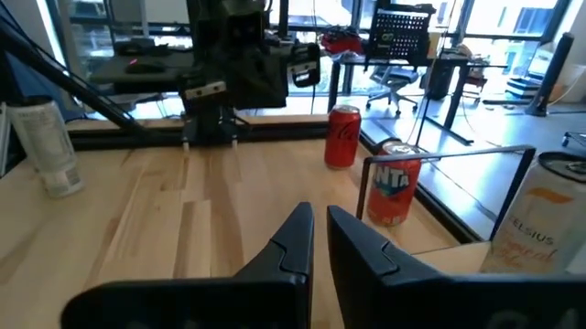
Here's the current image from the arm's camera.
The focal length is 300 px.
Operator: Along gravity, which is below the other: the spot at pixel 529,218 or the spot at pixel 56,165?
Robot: The spot at pixel 56,165
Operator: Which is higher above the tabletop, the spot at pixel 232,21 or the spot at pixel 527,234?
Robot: The spot at pixel 232,21
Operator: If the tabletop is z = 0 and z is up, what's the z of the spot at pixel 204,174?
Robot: ~0 mm
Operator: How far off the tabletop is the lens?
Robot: ~311 mm
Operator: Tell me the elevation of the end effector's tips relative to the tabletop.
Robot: ~242 mm
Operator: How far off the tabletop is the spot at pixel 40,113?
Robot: ~143 mm
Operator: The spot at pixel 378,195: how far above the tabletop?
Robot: ~55 mm
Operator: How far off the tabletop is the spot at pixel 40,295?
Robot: ~0 mm
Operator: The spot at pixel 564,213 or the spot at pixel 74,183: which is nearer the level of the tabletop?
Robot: The spot at pixel 74,183
